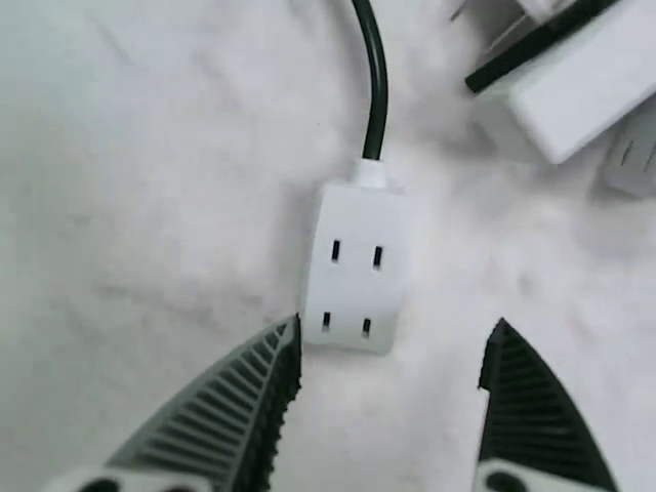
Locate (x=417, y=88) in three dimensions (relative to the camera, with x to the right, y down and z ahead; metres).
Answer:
(0.026, -0.047, 0.137)

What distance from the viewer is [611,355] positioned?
0.494 ft

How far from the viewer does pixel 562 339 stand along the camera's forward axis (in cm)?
15.1

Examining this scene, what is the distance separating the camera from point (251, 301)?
16.3 cm

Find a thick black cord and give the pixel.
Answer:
[374, 83]

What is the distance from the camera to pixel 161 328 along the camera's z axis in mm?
170

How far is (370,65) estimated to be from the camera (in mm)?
132

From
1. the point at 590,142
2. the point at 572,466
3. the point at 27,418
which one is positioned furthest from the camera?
the point at 27,418

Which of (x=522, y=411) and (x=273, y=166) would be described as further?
(x=273, y=166)

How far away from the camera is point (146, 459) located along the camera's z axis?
80 mm

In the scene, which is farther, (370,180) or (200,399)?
(370,180)

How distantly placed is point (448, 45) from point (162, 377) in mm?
151

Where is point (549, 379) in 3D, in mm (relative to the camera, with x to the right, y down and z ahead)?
(47, 28, 99)

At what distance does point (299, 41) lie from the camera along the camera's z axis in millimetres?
138

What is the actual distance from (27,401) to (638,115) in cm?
23.4

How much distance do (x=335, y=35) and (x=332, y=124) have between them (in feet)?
0.082

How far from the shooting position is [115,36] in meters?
0.145
